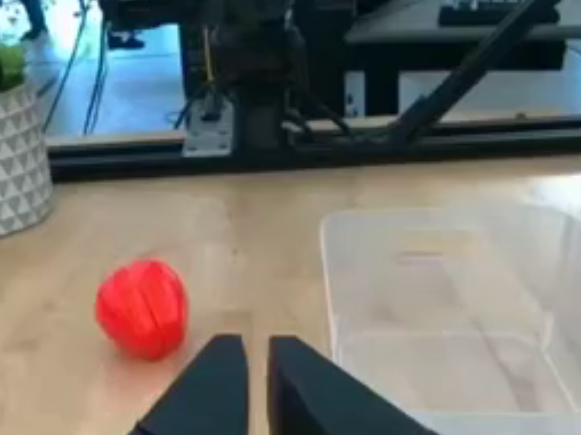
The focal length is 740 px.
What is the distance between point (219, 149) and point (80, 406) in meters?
0.404

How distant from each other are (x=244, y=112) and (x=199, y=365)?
0.669 m

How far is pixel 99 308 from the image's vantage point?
1.455ft

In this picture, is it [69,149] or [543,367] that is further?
[69,149]

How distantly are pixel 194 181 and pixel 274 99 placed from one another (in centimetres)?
11.4

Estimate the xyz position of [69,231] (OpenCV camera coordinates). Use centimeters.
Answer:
(-19.6, 1.2, 63.4)

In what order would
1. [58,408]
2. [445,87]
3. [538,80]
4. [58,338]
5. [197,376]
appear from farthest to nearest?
[538,80], [445,87], [58,338], [58,408], [197,376]

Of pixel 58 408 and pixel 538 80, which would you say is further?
pixel 538 80

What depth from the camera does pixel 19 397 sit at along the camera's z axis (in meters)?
0.413

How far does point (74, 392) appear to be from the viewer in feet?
1.370

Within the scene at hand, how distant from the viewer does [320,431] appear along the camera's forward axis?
77 millimetres

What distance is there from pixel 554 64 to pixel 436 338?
27.99 inches

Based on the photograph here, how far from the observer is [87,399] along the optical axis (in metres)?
0.411

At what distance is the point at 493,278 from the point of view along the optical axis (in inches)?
20.07

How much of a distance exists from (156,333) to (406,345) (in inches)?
6.04

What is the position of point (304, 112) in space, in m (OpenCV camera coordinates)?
(0.011, -0.112, 0.806)

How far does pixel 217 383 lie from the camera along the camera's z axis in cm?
8.7

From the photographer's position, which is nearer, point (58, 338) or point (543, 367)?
point (543, 367)

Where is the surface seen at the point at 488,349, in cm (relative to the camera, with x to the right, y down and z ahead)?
(11.6, 7.9, 45.6)

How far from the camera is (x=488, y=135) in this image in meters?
0.788

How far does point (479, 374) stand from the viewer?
43.4 cm

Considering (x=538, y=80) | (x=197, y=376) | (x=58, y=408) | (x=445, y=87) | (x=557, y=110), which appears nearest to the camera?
(x=197, y=376)

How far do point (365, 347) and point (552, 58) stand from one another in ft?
2.418
